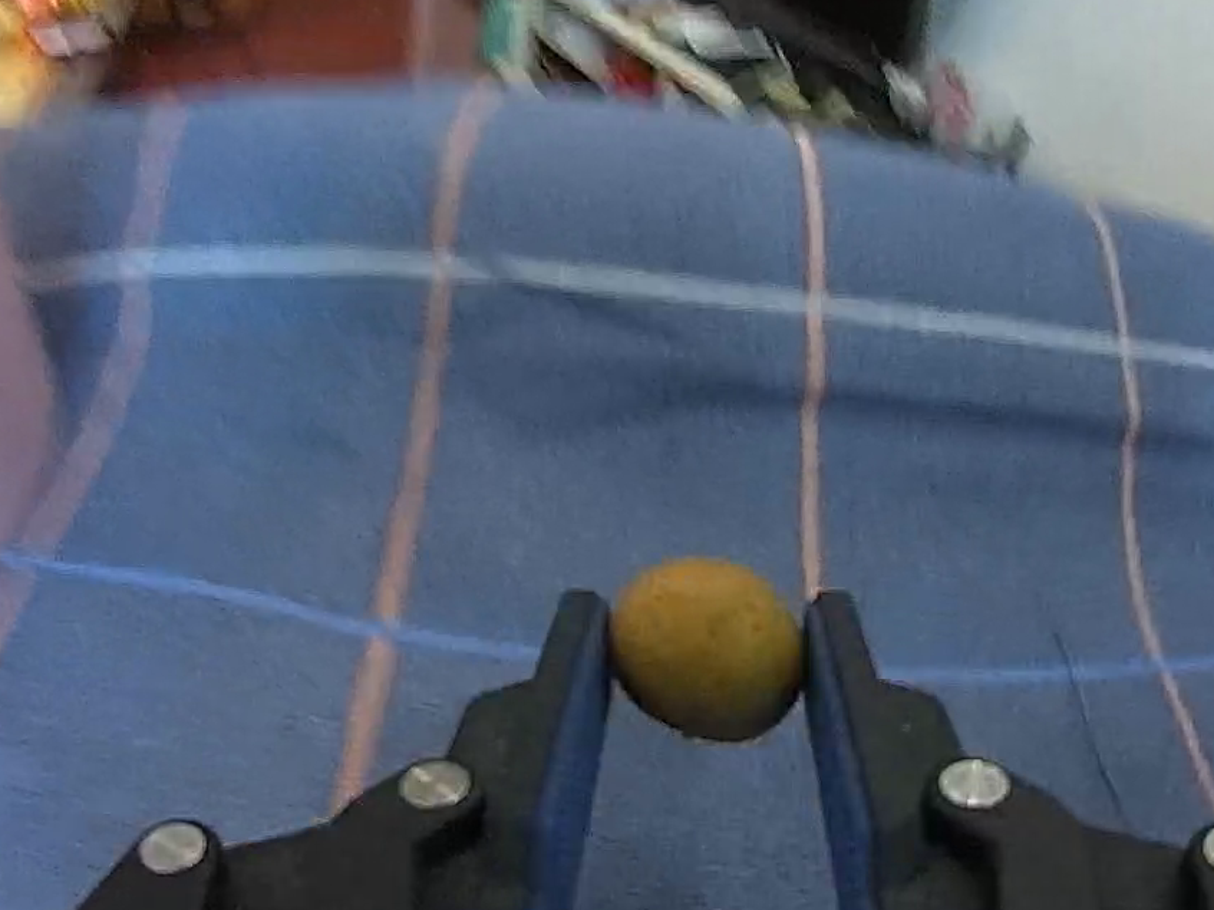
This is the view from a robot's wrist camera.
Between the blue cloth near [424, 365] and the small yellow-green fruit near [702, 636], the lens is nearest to the small yellow-green fruit.
